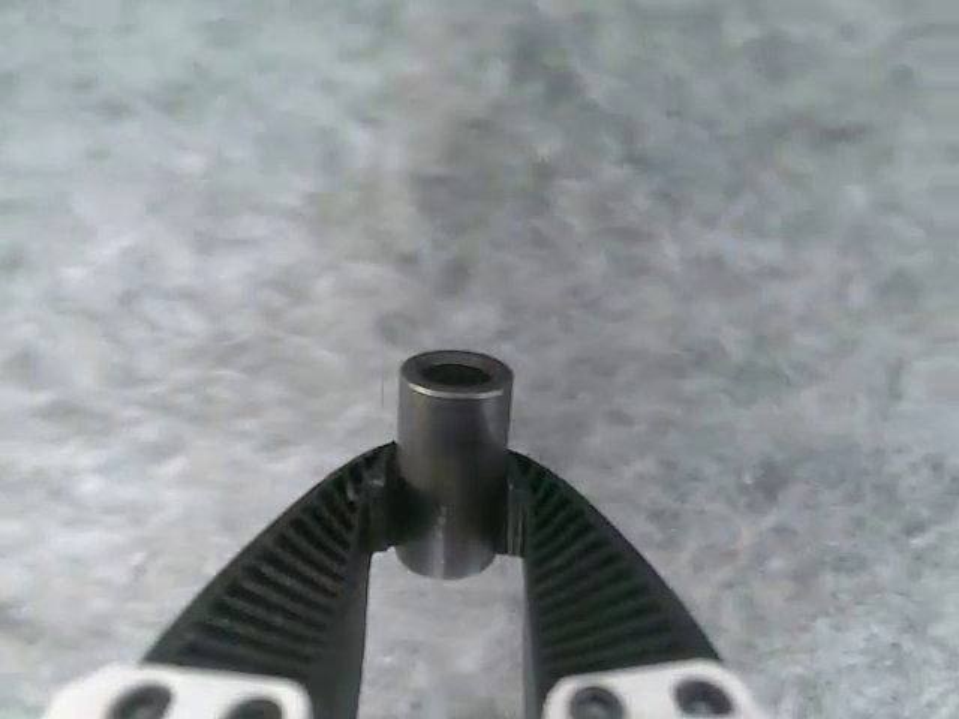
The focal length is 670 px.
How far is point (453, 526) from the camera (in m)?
0.11
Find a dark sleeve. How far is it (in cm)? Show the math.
Pixel: (453, 435)
Opposite edges: (444, 579), (457, 351)
Size in the image = sqrt((457 - 444)**2 + (579 - 351)**2) = 228 px
True size ~ 3.9 cm
Depth = focal length * true size / size in the image = 670 * 3.9 / 228 = 11.5 cm
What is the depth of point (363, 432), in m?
0.14
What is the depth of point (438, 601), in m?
0.15
